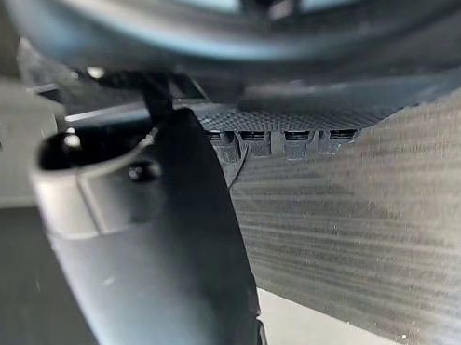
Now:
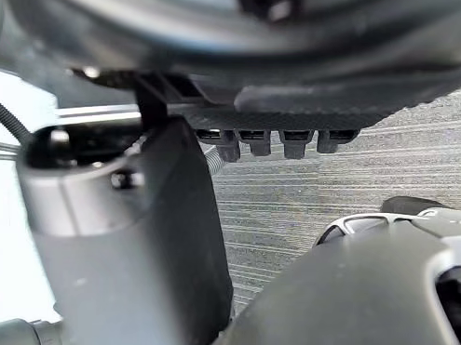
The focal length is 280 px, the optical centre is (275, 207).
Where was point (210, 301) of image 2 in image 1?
on the gripper
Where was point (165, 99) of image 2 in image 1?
on the gripper
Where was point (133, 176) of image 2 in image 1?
moved
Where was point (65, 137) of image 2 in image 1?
on the gripper
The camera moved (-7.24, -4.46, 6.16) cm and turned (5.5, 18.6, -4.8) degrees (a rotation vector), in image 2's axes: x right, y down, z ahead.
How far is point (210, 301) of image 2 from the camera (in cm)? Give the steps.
Same point in image 1: it moves with the camera, so can't triangulate
Estimated depth: about 6.5 cm
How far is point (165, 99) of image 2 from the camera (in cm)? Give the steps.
Same point in image 1: it moves with the camera, so can't triangulate
Estimated depth: about 6.2 cm
